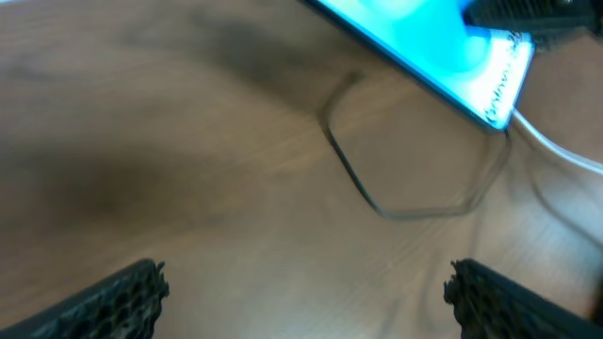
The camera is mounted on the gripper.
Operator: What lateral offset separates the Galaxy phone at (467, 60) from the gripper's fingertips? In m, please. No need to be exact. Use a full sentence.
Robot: In the left-right direction, the Galaxy phone at (467, 60) is displaced from the claw by 0.10 meters to the right.
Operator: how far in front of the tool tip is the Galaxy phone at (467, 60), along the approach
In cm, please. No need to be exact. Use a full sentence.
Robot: The gripper's remaining advance to be level with the Galaxy phone at (467, 60) is 12 centimeters.
